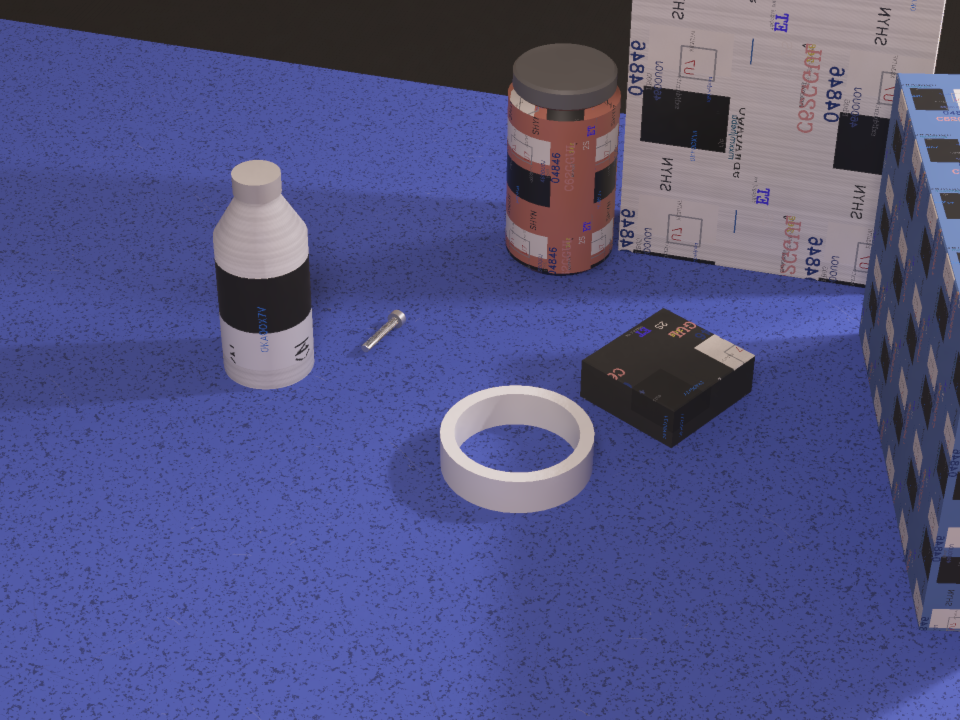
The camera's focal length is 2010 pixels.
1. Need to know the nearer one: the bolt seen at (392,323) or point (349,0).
the bolt seen at (392,323)
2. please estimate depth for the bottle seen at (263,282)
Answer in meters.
1.23 metres
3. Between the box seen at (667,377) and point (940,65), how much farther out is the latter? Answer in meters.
1.99 metres
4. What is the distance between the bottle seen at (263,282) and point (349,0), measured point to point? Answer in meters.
2.25 metres
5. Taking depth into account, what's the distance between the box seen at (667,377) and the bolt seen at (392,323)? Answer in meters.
0.20 metres
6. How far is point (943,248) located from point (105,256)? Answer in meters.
0.61 metres
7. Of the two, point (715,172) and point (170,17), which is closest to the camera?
point (715,172)
